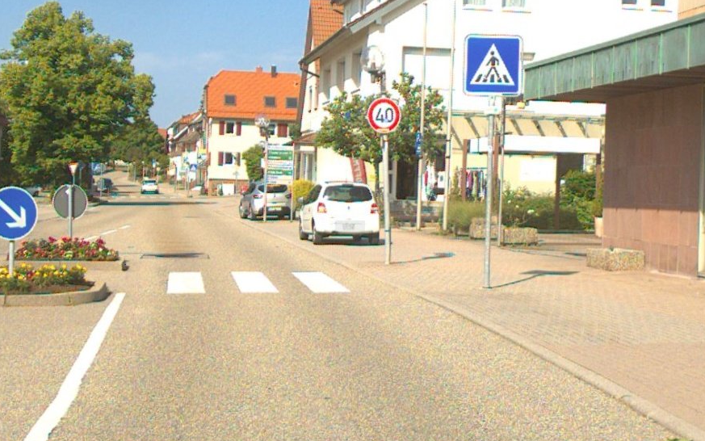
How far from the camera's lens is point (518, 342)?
1226cm

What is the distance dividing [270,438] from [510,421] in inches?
63.2

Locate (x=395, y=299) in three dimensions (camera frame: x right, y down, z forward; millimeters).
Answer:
(551, 962, 16870)

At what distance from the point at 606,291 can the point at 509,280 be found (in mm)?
2159

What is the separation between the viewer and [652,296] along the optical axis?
16.9 meters

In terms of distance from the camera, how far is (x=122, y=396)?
9.29 meters

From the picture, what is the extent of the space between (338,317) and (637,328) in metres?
3.29

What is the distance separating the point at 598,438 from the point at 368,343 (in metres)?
4.65

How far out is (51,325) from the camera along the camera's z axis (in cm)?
1367

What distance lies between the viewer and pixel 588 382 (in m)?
9.99

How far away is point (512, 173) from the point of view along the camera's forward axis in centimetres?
4763

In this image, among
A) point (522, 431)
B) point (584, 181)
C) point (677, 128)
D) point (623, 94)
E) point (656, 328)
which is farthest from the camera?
point (584, 181)

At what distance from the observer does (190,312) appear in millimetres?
15074

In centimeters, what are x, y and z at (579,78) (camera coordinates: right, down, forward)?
(380, -226, 2180)

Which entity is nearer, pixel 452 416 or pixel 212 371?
pixel 452 416

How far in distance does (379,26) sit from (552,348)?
118 ft

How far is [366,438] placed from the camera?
776 centimetres

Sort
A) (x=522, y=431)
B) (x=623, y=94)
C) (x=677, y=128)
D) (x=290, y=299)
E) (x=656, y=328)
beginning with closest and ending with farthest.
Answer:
(x=522, y=431)
(x=656, y=328)
(x=290, y=299)
(x=677, y=128)
(x=623, y=94)

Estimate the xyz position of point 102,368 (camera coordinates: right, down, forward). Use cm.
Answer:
(-201, 114, 1056)

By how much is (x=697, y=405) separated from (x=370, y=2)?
43.5m

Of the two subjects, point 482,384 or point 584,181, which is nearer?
point 482,384

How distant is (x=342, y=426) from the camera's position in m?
8.22

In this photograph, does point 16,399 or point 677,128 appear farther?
point 677,128
